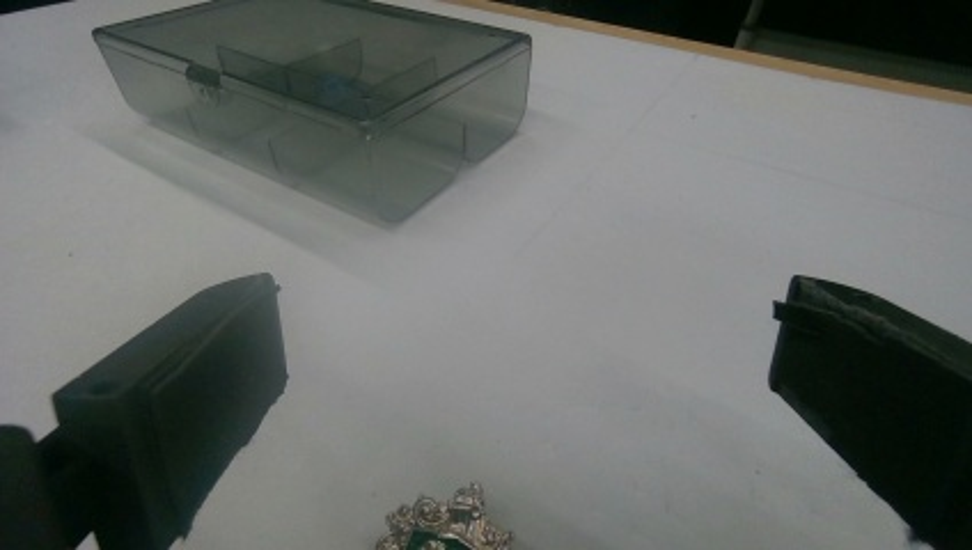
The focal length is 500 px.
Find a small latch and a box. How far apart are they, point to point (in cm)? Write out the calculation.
Small latch: pixel (200, 76), depth ≈ 20.8 cm
Box: pixel (280, 106), depth ≈ 19.2 cm
Difference across the image ≈ 4.5 cm
Depth difference = 20.8 − 19.2 = 1.6 cm
Straight-line distance = √(difference across the image² + depth difference²) = √(4.5² + 1.6²) = 4.8 cm
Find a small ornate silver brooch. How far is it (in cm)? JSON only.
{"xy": [434, 525], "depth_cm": 11.2}
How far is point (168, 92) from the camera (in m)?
0.226
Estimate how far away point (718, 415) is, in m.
0.148
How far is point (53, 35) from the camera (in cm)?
36.9
